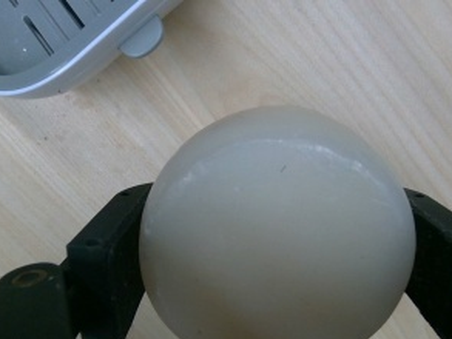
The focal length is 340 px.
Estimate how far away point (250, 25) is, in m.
0.173
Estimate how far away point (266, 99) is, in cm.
18.1
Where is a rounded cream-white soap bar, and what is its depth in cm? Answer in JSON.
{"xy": [276, 242], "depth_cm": 7.3}
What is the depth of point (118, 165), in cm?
18.6
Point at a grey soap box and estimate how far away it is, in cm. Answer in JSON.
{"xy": [23, 48], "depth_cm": 14.7}
